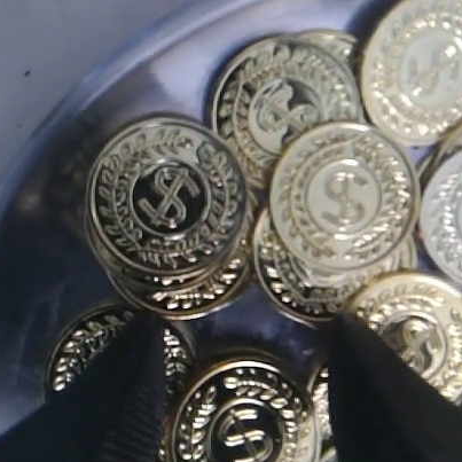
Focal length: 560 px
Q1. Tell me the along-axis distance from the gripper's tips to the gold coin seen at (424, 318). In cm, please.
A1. The gold coin seen at (424, 318) is 1.0 cm ahead.

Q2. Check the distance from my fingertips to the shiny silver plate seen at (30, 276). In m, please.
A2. roughly 0.049 m

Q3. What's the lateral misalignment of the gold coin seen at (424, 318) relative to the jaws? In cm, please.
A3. 4.0 cm to the right or so.

